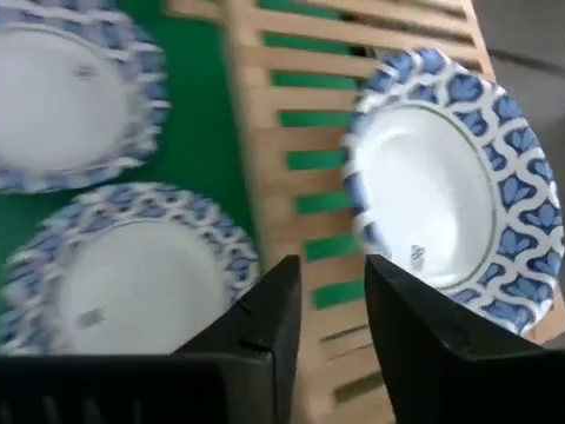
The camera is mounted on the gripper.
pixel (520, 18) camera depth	249.8 centimeters
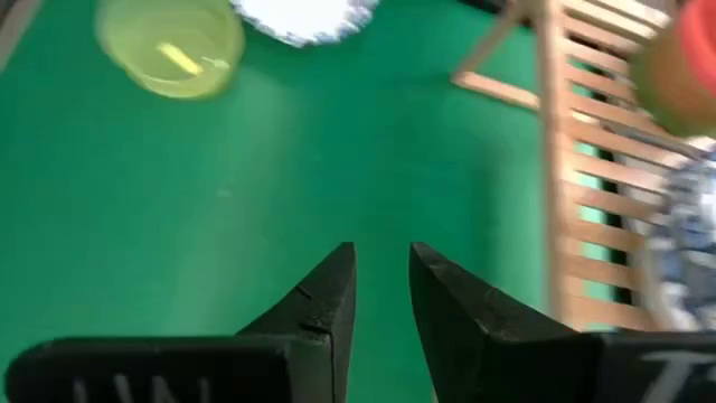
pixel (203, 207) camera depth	34.7 centimeters
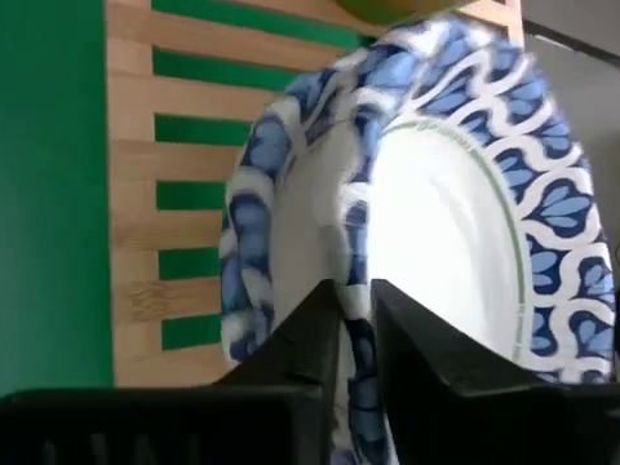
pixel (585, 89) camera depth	218.4 centimeters
